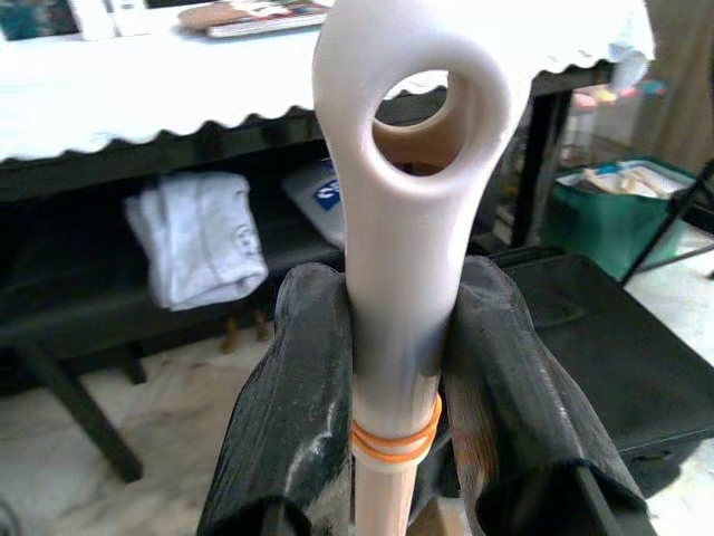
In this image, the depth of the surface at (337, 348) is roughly 6.8 centimetres.
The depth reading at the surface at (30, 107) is 51.2 centimetres.
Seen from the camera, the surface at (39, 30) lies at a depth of 61.7 centimetres.
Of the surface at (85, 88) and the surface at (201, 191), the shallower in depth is the surface at (85, 88).
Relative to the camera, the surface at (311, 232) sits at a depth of 70.6 centimetres.
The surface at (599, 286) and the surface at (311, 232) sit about 59.6 centimetres from each other.
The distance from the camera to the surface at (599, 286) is 90.5 centimetres.
